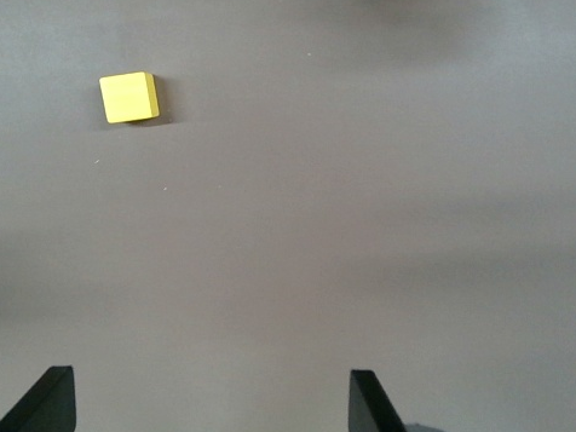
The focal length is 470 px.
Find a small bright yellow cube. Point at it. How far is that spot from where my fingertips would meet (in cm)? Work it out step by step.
Where the fingertips would meet: at (216, 381), depth ~ 16.4 cm
Small bright yellow cube: at (130, 99), depth ~ 51.1 cm
Ahead = object depth - fingertip depth = 51.1 - 16.4 = 34.7 cm
Right of the fingertips ~ -11.8 cm
Down from the fingertips ~ -18.2 cm
Straight-line distance = sqrt(ahead**2 + right**2 + down**2) = sqrt(34.7**2 + (-11.8)**2 + (-18.2)**2) = 40.9 cm
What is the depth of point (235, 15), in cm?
53.2
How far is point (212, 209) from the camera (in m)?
0.586
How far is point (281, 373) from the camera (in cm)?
63.5
